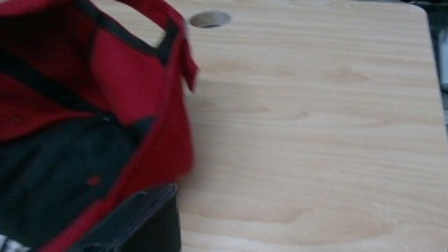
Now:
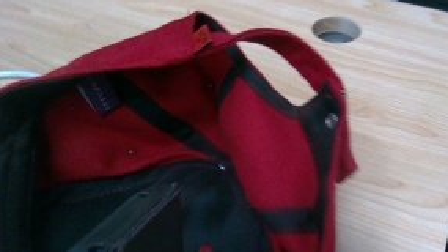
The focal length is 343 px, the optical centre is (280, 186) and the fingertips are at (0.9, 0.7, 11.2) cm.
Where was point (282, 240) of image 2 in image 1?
[147, 138]
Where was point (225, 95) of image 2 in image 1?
[92, 48]
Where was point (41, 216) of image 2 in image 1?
out of view
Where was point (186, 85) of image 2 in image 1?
[58, 51]
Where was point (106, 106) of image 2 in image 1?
out of view
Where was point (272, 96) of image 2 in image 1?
[131, 40]
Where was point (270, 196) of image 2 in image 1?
[136, 111]
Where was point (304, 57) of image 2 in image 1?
[151, 4]
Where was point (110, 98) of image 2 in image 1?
out of view
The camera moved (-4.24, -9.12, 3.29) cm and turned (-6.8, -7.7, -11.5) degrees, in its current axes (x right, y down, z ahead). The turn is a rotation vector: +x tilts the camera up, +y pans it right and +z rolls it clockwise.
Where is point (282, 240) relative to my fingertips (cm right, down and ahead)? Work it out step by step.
Same point in image 1: (147, 138)
Lens distortion: small
Corrected for the turn = (147, 138) rotated by (6.8, 7.7, 11.5) degrees = (210, 78)
Shift in y = 78 - 240 = -162 px
Pixels from centre = 78 - 186 = -108 px
Depth = (focal length * move down - pixels from centre * move ahead) / shift = (343 * (-9.12) - (-108) * 3.29) / (-162) = (-3128.16 - (-355.32)) / (-162) = -2772.84 / (-162) = 17.1 cm
Right of the camera = (x - centre x) * depth / focal length = (282 - 280) * 17.1 / 343 = 0.1 cm
Down from the camera = (y - centre y) * depth / focal length = (240 - 186) * 17.1 / 343 = 2.7 cm
From the fingertips = (right, down, depth) - fingertips = (0.1, 2.7, 17.1) - (0.9, 0.7, 11.2) = (-0.8, 2.0, 5.9) cm
Would closing now pinch that exact spot? no
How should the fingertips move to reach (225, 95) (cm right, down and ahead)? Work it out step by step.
Same point in image 1: (92, 48)
Lens distortion: small
Corrected for the turn = (92, 48) rotated by (6.8, 7.7, 11.5) degrees = (173, -23)
Shift in y = -23 - 95 = -118 px
Pixels from centre = -23 - 186 = -209 px
Depth = (focal length * move down - pixels from centre * move ahead) / shift = (343 * (-9.12) - (-209) * 3.29) / (-118) = (-3128.16 - (-687.61)) / (-118) = -2440.55 / (-118) = 20.7 cm
Right of the camera = (x - centre x) * depth / focal length = (225 - 280) * 20.7 / 343 = -3.3 cm
Down from the camera = (y - centre y) * depth / focal length = (95 - 186) * 20.7 / 343 = -5.5 cm
From the fingertips = (right, down, depth) - fingertips = (-3.3, -5.5, 20.7) - (0.9, 0.7, 11.2) = (-4.2, -6.2, 9.5) cm
Would closing now pinch that exact spot? no
